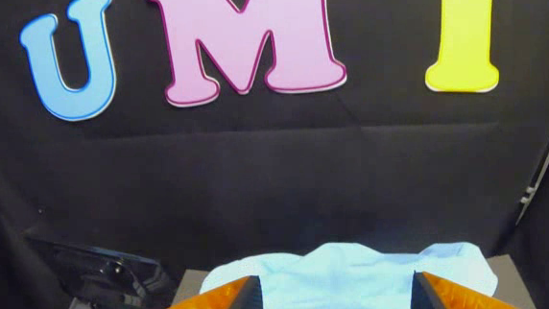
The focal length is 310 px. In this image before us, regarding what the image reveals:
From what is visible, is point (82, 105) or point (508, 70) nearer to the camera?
point (508, 70)

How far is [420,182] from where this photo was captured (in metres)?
0.635

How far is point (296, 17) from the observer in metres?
0.491

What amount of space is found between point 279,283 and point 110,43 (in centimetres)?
60.1

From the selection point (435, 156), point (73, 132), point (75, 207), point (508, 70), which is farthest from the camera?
point (75, 207)

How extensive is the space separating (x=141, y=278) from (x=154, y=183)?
1.135 ft

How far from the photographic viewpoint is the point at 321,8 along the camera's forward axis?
474 millimetres

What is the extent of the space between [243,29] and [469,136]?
20.05 inches

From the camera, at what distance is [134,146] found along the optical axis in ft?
2.219

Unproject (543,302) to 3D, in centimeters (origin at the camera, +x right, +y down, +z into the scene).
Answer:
(74.6, 52.3, 56.0)

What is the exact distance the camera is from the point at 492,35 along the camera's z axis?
432 mm

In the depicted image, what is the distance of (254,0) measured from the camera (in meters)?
0.485

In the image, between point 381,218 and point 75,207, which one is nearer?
point 381,218

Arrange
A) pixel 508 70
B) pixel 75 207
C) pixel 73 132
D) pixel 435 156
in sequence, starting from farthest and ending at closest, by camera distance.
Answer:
pixel 75 207
pixel 73 132
pixel 435 156
pixel 508 70

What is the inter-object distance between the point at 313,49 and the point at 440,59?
0.230 meters

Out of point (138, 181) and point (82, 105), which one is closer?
point (82, 105)

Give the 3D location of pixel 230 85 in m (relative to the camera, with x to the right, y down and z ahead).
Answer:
(-0.086, -0.146, 0.580)

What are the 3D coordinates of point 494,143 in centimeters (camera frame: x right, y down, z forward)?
(46.9, -2.5, 55.6)

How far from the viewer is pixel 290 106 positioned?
584mm

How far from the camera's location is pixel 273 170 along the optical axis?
2.172 feet

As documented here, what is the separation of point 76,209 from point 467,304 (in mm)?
1028

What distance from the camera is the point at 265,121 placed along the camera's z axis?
0.607 metres

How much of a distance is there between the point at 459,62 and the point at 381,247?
56.4 centimetres
